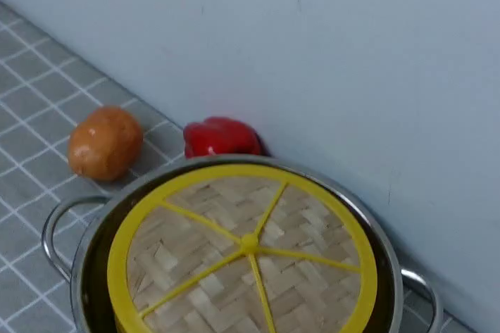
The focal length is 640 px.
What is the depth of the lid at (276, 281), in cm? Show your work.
True size ≈ 22.0 cm
Edge pixels: (108, 281), (376, 281)
Size in the image = 376 − 108 = 268 px
Distance = focal length × true size ÷ size in the image = 640 × 22.0 ÷ 268 = 52.5 cm
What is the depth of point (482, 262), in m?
0.58
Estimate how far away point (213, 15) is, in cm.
57.8
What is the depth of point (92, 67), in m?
0.79
